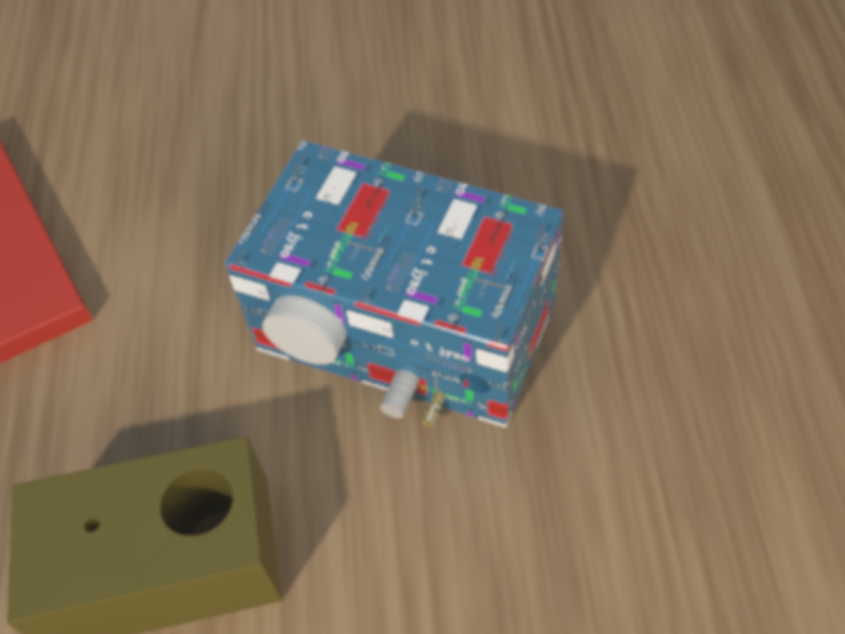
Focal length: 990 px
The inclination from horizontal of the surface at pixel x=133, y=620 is 90°.
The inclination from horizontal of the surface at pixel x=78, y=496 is 0°.
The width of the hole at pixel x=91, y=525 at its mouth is 6 millimetres.
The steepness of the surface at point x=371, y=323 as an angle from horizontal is 90°.
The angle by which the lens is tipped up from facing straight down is 34°.
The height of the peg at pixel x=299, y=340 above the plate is 11 millimetres.
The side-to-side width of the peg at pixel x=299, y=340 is 33 millimetres.
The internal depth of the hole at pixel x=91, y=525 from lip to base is 5 millimetres.
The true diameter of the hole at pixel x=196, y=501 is 27 millimetres.
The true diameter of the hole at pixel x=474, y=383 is 14 millimetres.
